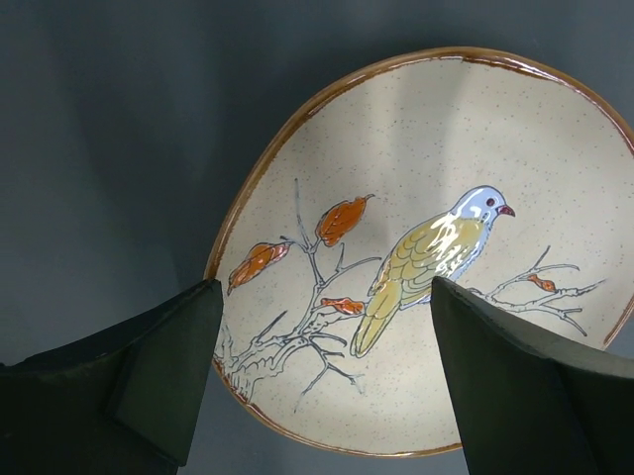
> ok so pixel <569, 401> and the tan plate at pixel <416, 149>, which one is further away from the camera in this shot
tan plate at pixel <416, 149>
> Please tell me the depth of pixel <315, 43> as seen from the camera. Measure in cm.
14.0
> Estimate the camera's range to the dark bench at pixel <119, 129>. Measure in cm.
14.5
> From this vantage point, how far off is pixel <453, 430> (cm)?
21.1
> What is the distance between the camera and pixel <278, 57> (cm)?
14.1
